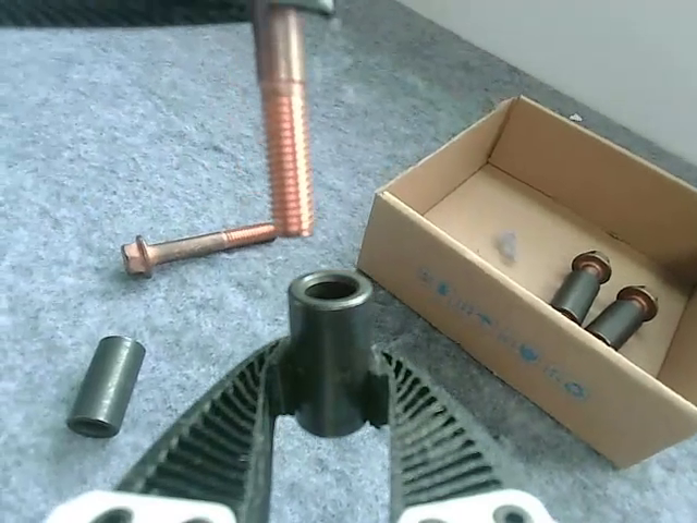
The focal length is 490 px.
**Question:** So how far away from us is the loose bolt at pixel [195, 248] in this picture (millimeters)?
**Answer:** The camera sees the loose bolt at pixel [195, 248] at a depth of 237 mm.

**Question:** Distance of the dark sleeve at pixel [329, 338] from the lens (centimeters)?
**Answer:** The distance between the lens and the dark sleeve at pixel [329, 338] is 10 cm.

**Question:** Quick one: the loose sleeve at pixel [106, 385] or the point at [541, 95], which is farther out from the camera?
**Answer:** Of the point at [541, 95] and the loose sleeve at pixel [106, 385], the camera is farther from the point at [541, 95].

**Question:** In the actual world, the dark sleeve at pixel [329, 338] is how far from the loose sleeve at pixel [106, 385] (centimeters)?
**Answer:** Taking depth into account, the dark sleeve at pixel [329, 338] and the loose sleeve at pixel [106, 385] are 12 cm apart.

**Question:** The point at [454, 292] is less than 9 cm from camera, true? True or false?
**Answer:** false

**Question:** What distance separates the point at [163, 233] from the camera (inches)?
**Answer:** The point at [163, 233] sits 10 in from the camera.

